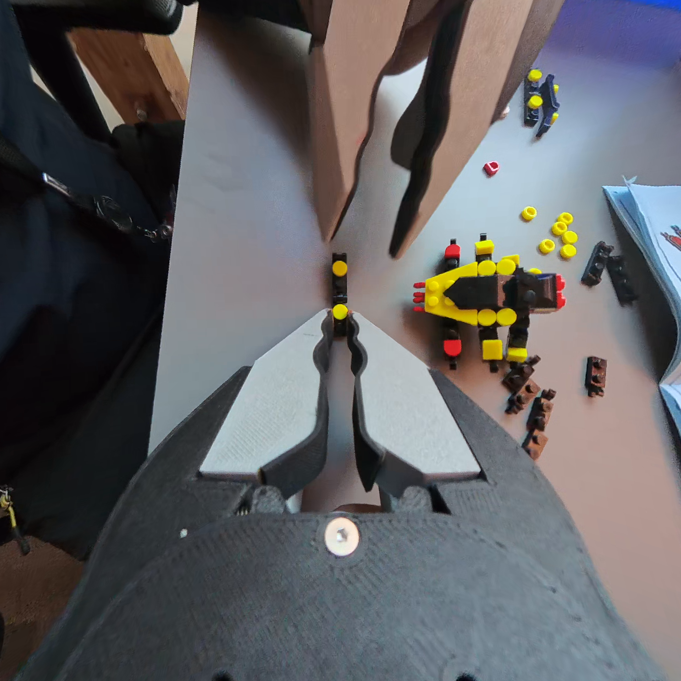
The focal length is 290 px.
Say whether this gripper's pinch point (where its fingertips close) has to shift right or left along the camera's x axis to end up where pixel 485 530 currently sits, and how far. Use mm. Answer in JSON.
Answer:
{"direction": "right", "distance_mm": 28}

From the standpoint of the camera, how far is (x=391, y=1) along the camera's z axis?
0.302 feet

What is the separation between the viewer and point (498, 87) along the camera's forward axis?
0.367 feet

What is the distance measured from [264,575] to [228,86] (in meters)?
0.257

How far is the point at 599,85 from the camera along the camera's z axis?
0.679 ft

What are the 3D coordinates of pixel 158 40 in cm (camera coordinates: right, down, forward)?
(-48.5, -79.8, 75.9)

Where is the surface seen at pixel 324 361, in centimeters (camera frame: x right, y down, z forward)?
(-0.6, 0.8, 11.2)

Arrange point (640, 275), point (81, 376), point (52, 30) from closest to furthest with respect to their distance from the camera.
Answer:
point (640, 275) → point (81, 376) → point (52, 30)

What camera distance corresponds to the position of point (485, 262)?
0.138 m

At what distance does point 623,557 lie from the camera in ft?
0.446

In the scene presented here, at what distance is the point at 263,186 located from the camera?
17.3cm

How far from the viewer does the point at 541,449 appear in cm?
14.2

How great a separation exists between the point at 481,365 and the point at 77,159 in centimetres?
33.9

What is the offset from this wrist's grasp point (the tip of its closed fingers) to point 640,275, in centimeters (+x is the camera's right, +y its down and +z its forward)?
(18.1, -2.6, 2.0)

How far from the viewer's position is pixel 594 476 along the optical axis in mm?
144

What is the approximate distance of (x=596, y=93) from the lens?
20.5cm

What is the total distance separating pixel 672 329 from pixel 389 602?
227mm

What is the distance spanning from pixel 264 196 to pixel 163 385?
121 millimetres

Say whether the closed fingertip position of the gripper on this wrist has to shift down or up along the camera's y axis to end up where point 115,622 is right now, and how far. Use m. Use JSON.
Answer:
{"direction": "down", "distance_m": 0.054}

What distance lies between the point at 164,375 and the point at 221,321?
0.126 ft

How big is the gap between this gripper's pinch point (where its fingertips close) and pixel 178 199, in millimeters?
118

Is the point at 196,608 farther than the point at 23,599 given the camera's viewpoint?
No

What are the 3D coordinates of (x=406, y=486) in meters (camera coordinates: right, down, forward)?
(0.015, 0.034, 0.067)

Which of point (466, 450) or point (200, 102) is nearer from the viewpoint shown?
point (466, 450)

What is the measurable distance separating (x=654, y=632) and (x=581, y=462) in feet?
0.244

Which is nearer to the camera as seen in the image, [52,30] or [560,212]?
[560,212]

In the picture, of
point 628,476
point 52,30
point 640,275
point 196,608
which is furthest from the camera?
point 52,30
